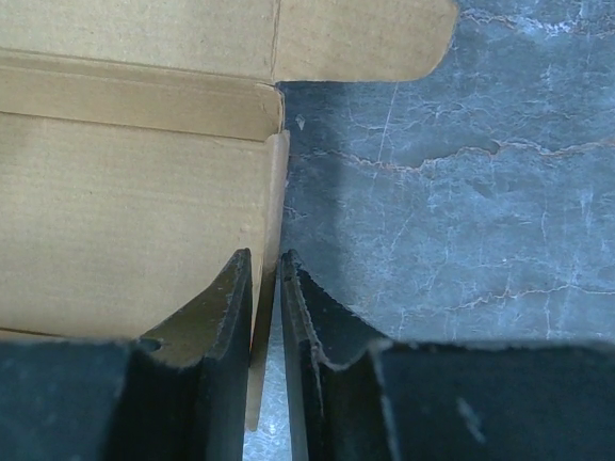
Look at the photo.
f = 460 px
- gripper advance to level with the box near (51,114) (cm): 6
- required lateral move for the box: left
